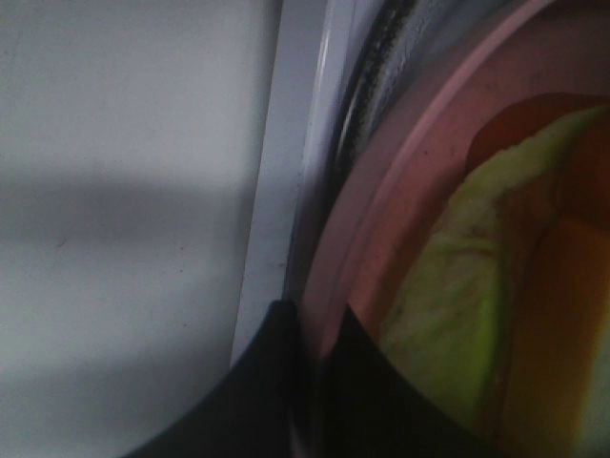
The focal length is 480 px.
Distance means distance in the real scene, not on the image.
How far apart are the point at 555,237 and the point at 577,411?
0.122 ft

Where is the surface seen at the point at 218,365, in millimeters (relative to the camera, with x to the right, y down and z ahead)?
(-33, 60, 185)

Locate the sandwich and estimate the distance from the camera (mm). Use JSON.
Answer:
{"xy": [449, 315], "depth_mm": 119}

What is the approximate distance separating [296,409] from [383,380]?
0.095 ft

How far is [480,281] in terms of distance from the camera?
117 mm

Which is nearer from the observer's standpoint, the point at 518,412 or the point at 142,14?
the point at 518,412

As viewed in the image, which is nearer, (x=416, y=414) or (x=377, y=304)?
(x=416, y=414)

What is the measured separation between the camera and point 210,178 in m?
0.169

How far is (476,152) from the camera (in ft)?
0.390

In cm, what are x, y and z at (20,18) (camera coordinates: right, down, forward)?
(-8.0, -5.4, 13.5)

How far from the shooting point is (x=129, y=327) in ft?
0.547

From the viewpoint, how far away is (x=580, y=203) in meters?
0.105

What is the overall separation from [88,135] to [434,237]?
108 mm

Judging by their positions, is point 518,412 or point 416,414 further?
point 518,412

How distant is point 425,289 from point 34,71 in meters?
0.125

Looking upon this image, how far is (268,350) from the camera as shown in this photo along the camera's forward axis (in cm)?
9.0

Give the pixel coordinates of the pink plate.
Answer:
(381, 224)

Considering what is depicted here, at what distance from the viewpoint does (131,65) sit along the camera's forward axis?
0.493 ft

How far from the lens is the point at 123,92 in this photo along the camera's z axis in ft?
0.495
